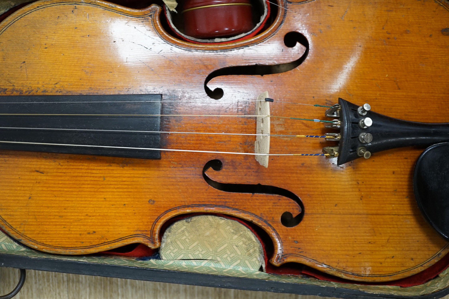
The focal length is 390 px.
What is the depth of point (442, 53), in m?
0.253
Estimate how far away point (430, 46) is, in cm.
25.3
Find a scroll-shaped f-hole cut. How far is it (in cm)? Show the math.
Position in the image: (258, 68)
Endpoints: (205, 89), (308, 44)
Size in the image = sqrt((308 - 205)**2 + (89 - 44)**2) = 112 px
Real size ~ 7.5 cm
Distance = focal length * real size / size in the image = 390 * 7.5 / 112 = 26.1 cm
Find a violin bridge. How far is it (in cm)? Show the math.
Position in the image: (262, 129)
Endpoints: (262, 165), (263, 92)
Size in the image = sqrt((263 - 262)**2 + (165 - 92)**2) = 73 px
Real size ~ 4.4 cm
Distance = focal length * real size / size in the image = 390 * 4.4 / 73 = 23.5 cm
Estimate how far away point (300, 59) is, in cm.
25.0
